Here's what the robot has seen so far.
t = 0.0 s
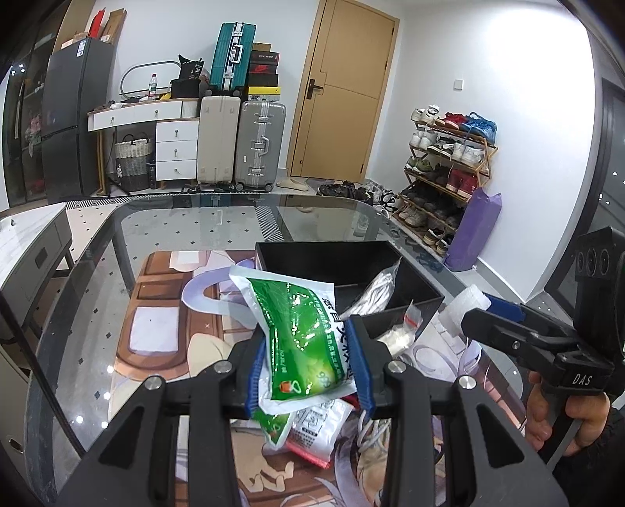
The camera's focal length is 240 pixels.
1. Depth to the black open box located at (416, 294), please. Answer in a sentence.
It's 9.1 inches away.
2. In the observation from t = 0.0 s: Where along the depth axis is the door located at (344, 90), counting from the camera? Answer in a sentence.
That's 70.2 inches.
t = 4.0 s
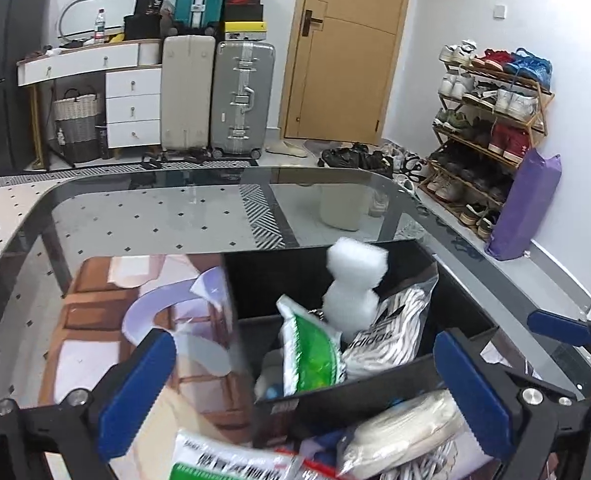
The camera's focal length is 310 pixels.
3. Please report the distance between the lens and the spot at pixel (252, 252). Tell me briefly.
About 7.9 inches.
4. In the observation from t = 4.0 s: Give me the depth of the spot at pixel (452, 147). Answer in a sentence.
The depth is 59.0 inches.
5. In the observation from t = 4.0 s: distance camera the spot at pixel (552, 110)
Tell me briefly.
38.0 inches, roughly.
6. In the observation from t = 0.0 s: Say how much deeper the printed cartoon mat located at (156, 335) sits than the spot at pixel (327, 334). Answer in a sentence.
The printed cartoon mat located at (156, 335) is 3.1 inches farther back.
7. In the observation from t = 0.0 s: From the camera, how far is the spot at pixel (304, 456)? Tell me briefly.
About 4.6 inches from the camera.
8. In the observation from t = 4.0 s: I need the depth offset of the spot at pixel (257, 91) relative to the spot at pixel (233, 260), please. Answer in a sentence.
The spot at pixel (257, 91) is 51.2 inches farther back.
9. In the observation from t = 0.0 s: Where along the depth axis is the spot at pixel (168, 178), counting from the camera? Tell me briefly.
Roughly 56.5 inches.
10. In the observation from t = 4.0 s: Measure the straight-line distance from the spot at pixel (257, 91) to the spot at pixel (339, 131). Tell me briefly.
Approximately 35.8 inches.
